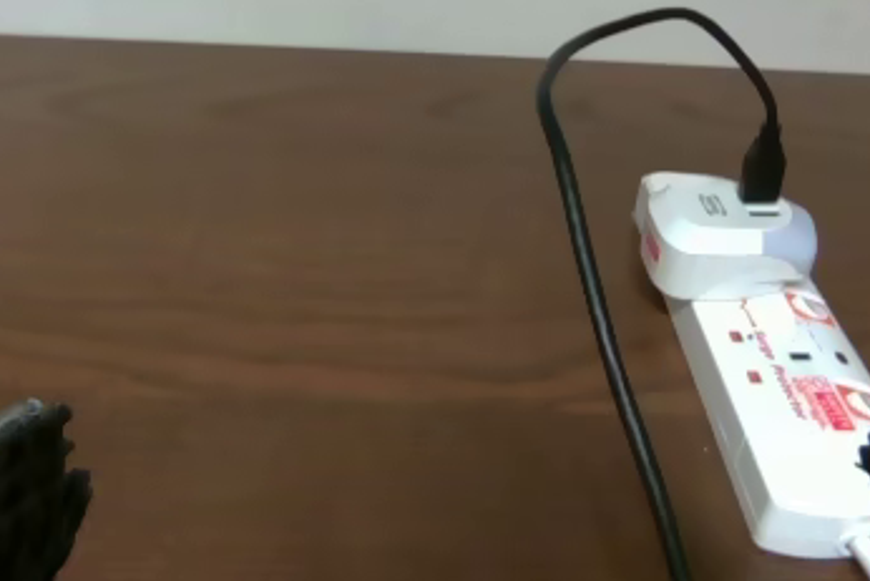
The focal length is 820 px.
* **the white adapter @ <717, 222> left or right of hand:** Right.
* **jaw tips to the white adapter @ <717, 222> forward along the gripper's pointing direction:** 23.1 centimeters.
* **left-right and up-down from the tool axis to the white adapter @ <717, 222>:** Right by 10.7 centimeters; down by 8.6 centimeters.
